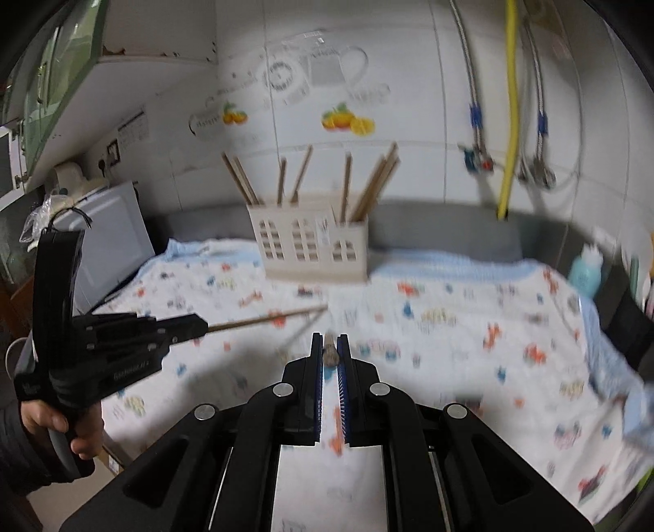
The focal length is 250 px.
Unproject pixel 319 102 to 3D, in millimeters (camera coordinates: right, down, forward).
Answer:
(-12, -329, 387)

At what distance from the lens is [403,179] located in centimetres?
43.3

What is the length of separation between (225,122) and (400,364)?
22.24 inches

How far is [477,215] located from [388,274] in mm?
211

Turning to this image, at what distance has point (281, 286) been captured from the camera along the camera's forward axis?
43.6 cm

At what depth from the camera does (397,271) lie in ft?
1.45

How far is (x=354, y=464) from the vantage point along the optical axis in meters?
0.18

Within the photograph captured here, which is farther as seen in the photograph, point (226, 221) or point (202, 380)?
point (226, 221)

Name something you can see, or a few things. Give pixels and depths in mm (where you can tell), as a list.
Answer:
- holder (312, 250): 402 mm
- white appliance (110, 237)

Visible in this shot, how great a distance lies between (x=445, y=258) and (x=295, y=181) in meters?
0.34

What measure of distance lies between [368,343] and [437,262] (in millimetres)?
242

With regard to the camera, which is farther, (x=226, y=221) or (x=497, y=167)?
(x=226, y=221)

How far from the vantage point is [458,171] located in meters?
0.39

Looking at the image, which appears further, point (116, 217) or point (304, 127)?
point (116, 217)

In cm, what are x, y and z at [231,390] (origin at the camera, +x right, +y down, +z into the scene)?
(-11.2, 13.2, 26.2)

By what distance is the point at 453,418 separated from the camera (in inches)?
2.46

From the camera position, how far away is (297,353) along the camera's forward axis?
30.6cm

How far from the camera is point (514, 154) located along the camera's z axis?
31.6 cm
